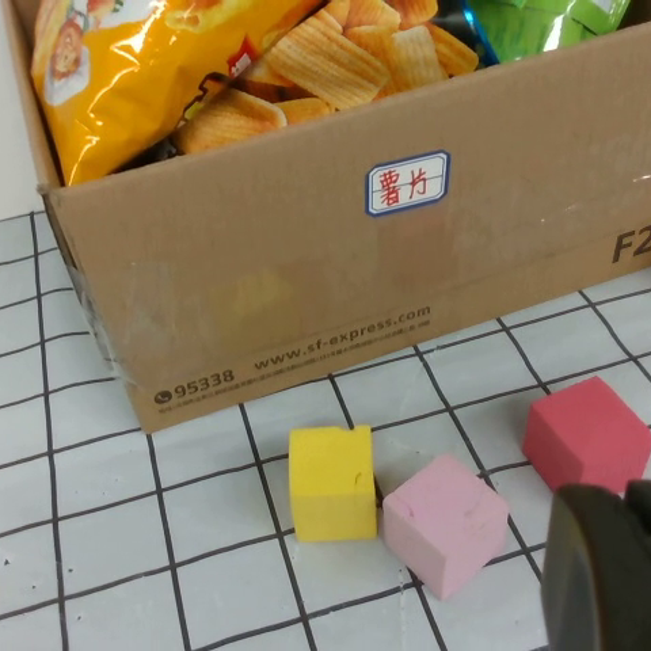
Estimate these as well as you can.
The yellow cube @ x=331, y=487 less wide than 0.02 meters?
nope
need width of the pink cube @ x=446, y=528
0.049 meters
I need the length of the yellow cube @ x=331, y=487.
0.049 meters
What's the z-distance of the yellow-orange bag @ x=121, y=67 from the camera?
0.331 meters
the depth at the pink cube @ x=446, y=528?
0.323 meters
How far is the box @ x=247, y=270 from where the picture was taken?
0.355 meters
